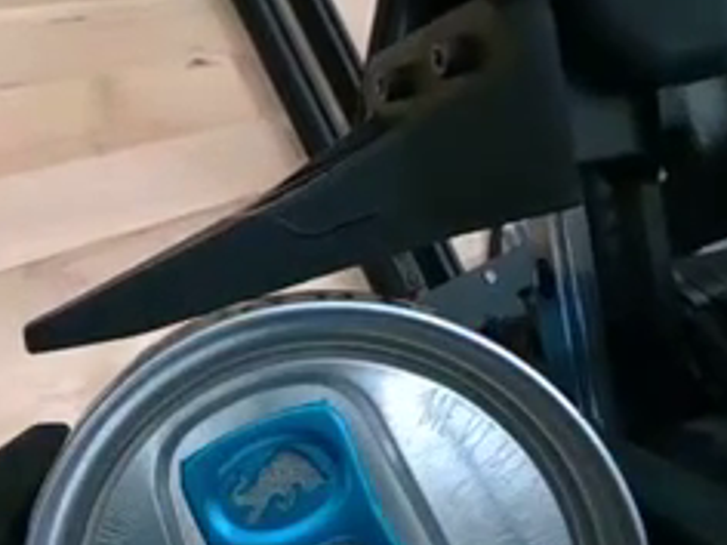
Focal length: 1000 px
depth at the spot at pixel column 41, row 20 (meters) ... 0.542
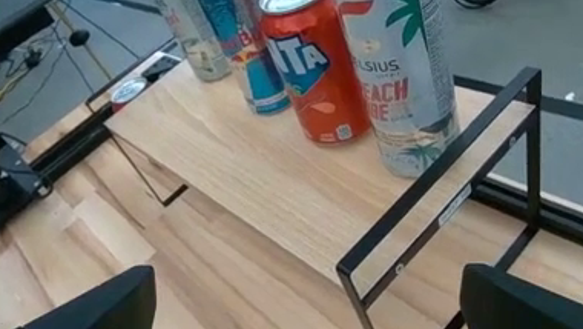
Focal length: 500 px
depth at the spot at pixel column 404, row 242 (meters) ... 0.321
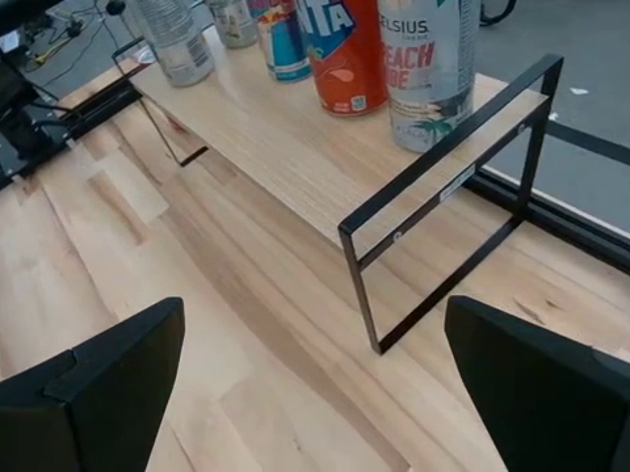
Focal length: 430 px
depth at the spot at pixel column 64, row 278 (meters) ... 0.524
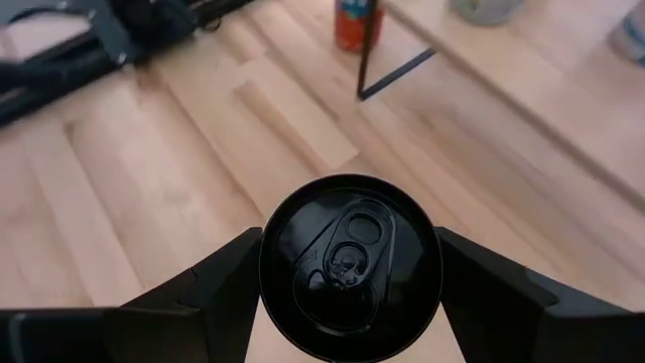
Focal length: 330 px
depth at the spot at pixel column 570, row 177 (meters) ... 0.365
